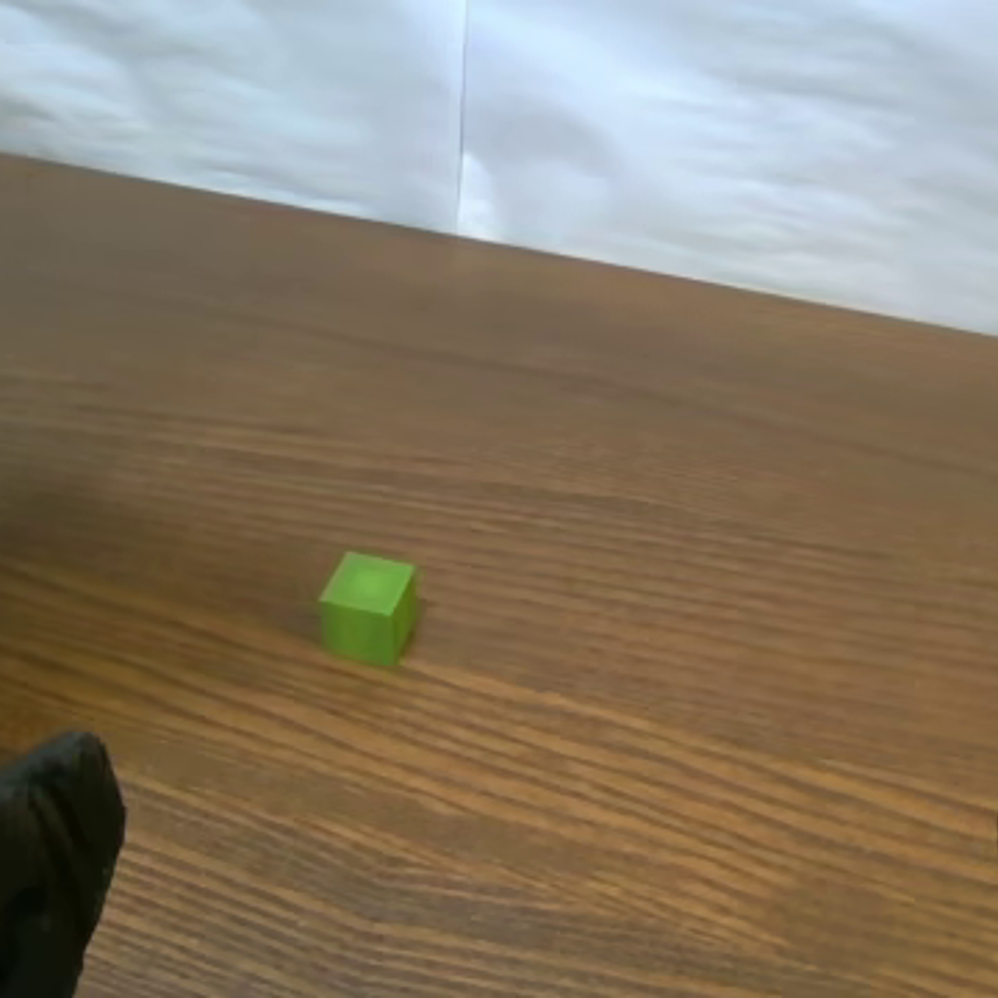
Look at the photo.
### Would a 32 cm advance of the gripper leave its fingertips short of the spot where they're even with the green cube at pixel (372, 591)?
Nope

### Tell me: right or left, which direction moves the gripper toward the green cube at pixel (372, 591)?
left

